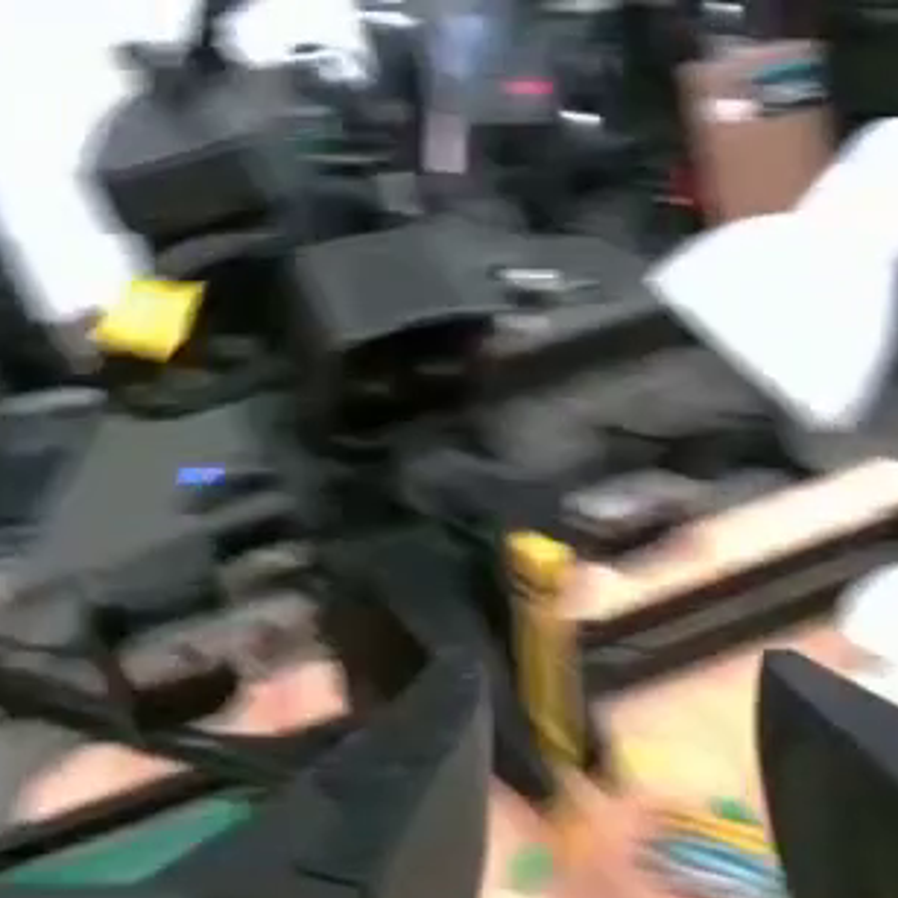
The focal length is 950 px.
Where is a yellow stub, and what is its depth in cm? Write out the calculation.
Pixel: (141, 331)
Edge pixels: (105, 310), (194, 326)
Apparent size = sqrt((194 - 105)^2 + (326 - 310)^2) = 90 px
Real size: about 2.7 cm
Depth = focal length * real size / apparent size = 950 * 2.7 / 90 = 28.5 cm
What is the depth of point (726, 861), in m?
0.49
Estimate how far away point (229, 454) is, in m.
1.13
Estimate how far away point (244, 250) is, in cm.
26.6
